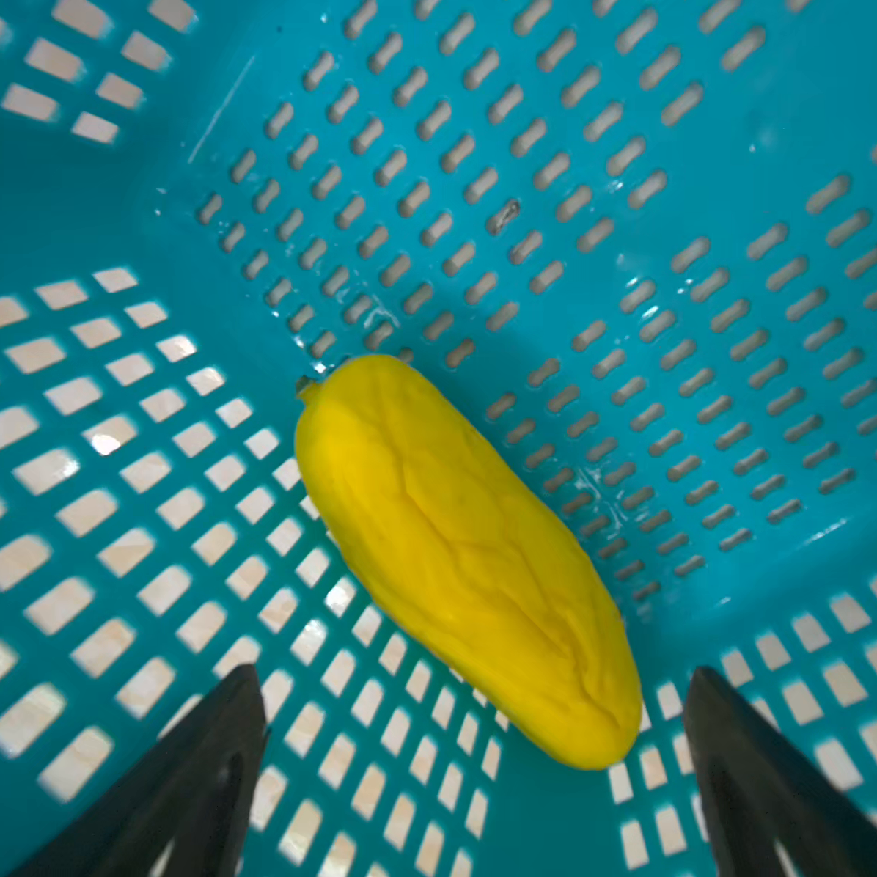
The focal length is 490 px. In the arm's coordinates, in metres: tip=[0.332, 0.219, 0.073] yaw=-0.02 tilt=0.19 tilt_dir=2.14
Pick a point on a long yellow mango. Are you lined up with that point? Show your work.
Long yellow mango: at (462, 564)
Going straight down, the gripper lands at: (488, 661)
Error right in the picture ≈ -0.006 m
Error up in the picture ≈ 0.019 m
Picture right, in the arm's axes = (cos(yaw), sin(yaw)) = (cos(-0.02), sin(-0.02)) = (1.000, -0.020)
Picture up, in the arm's axes = (-sin(yaw), cos(yaw)) = (0.020, 1.000)
Move = error right * picture right + error up * picture up = -0.006 * (1.000, -0.020) + 0.019 * (0.020, 1.000) = (-0.006, 0.019) m
Goal = tip + move = (0.332, 0.219) + (-0.006, 0.019) = (0.326, 0.238) m
Length of the move = sqrt((-0.006)^2 + 0.019^2) = 0.01992 m
Lined up (within 0.02 m)? 0.01992 < 0.02, so yes
